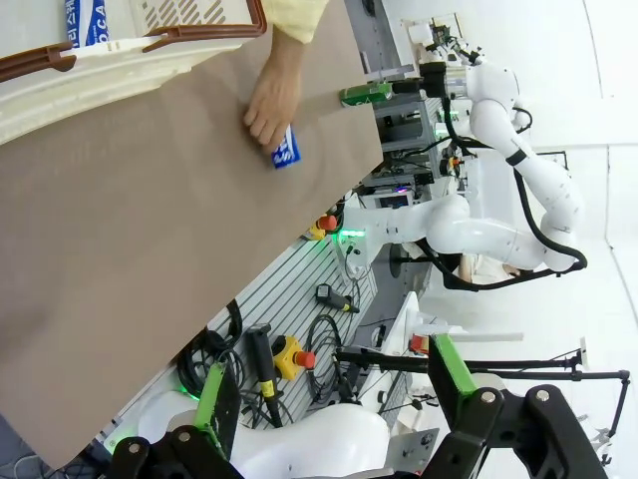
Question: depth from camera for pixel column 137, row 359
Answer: 42.0 cm.

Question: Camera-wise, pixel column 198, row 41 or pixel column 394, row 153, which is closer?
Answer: Pixel column 198, row 41.

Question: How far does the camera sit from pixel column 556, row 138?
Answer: 370.0 cm.

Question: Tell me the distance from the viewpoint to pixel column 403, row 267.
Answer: 486.7 cm.

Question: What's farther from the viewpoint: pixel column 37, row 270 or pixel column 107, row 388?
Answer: Pixel column 107, row 388.

